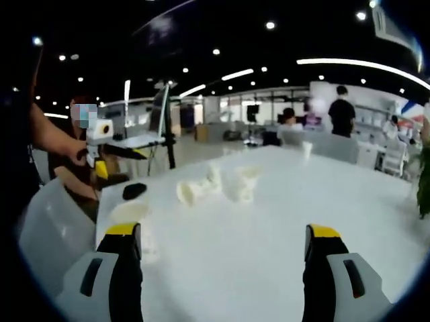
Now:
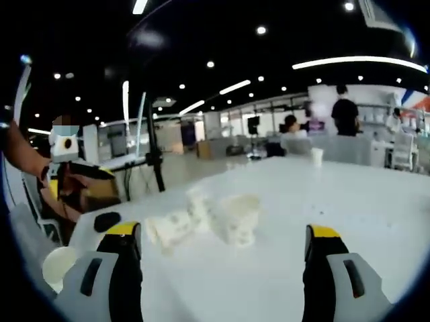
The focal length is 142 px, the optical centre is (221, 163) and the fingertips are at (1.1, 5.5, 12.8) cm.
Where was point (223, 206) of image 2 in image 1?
[235, 174]
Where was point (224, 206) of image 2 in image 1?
[236, 174]
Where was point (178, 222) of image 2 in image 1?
[202, 185]
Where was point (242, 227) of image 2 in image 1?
[247, 187]
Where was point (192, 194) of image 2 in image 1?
[212, 165]
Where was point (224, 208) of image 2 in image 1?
[236, 175]
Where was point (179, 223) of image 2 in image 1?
[202, 186]
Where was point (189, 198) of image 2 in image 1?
[210, 168]
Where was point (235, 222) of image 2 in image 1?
[243, 183]
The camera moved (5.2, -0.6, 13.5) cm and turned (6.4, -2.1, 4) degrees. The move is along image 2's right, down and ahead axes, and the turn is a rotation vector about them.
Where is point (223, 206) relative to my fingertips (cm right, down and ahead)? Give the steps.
In image 1: (235, 174)
Lens distortion: small
With the camera's turn undone = (235, 174) rotated by (-6.4, 2.1, -4) degrees = (242, 189)
Parallax in x = 242 - 223 = 19 px
Pixels from centre = 242 - 221 = 21 px
Depth = (focal length · move right - pixels from centre · move ahead) / parallax = (142 · 5.2 - 21 · 13.5) / 19 = (738.4 - 283.5) / 19 = 454.9 / 19 = 23.9 cm
Right of the camera ≈ 0.3 cm
Down from the camera ≈ 7.5 cm
From the fingertips = (right, down, depth) - fingertips = (0.3, 7.5, 23.9) - (1.1, 5.5, 12.8) = (-0.8, 2.0, 11.1) cm
Between the fingers? no
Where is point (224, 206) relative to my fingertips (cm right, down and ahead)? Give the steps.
In image 1: (236, 174)
Lens distortion: small
With the camera's turn undone = (236, 174) rotated by (-6.4, 2.1, -4) degrees = (243, 189)
Parallax in x = 243 - 224 = 19 px
Pixels from centre = 243 - 221 = 22 px
Depth = (focal length · move right - pixels from centre · move ahead) / parallax = (142 · 5.2 - 22 · 13.5) / 19 = (738.4 - 297) / 19 = 441.4 / 19 = 23.2 cm
Right of the camera ≈ 0.4 cm
Down from the camera ≈ 7.4 cm
From the fingertips = (right, down, depth) - fingertips = (0.4, 7.4, 23.2) - (1.1, 5.5, 12.8) = (-0.7, 1.9, 10.4) cm
Between the fingers? no
